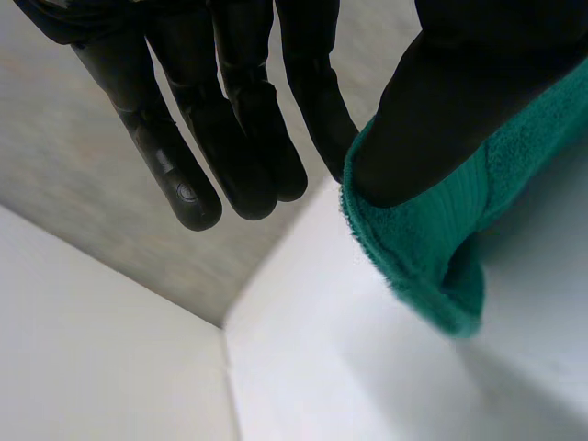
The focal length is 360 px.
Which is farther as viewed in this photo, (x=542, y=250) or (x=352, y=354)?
(x=352, y=354)

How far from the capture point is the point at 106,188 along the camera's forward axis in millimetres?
686

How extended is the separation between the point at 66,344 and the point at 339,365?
1.143ft

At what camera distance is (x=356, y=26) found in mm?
749

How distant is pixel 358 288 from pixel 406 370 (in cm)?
15.4

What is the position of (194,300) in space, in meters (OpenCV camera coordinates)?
(-0.218, 0.167, 0.780)

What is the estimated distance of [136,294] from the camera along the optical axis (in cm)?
68.2

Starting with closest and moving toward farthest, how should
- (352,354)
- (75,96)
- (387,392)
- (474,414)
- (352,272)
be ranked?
1. (474,414)
2. (387,392)
3. (352,354)
4. (352,272)
5. (75,96)

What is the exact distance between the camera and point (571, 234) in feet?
1.007

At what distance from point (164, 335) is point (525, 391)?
53.6 centimetres

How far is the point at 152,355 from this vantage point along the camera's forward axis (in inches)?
21.77

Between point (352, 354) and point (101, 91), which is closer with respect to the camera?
point (352, 354)

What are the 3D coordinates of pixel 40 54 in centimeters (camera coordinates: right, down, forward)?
(-43.6, -29.0, 61.3)

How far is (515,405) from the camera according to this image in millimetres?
266

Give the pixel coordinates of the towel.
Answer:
[432,249]

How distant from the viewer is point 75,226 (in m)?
0.685

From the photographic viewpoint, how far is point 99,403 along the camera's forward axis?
1.364ft

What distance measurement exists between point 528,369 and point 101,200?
706 mm
